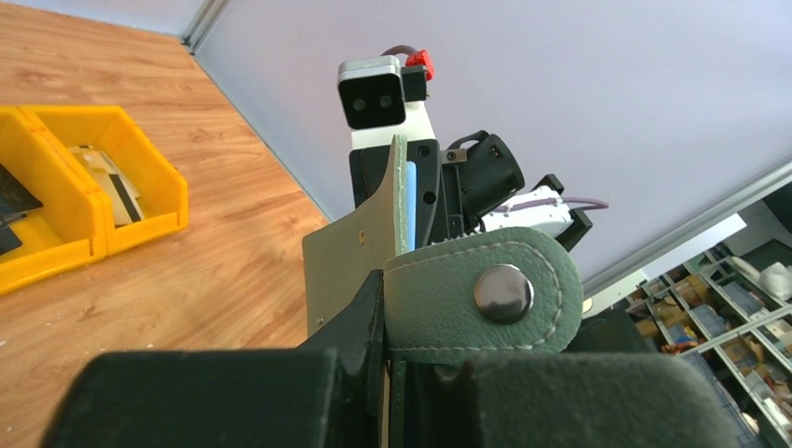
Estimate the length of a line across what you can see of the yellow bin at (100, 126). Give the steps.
Physical size ≈ 18.4 cm
Edge pixels: (79, 107), (158, 236)
Size in pixels = √((158 − 79)² + (236 − 107)²) = 151 px
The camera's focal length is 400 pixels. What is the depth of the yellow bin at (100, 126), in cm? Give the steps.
Distance from the camera = focal length × physical size ÷ size in pixels = 400 × 18.4 ÷ 151 = 48.7 cm
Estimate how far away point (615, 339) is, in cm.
249.9
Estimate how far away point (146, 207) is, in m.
0.55
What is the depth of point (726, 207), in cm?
73.6
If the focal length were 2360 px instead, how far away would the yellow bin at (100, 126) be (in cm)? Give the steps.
Distance from the camera = focal length × physical size ÷ size in pixels = 2360 × 18.4 ÷ 151 = 287.6 cm
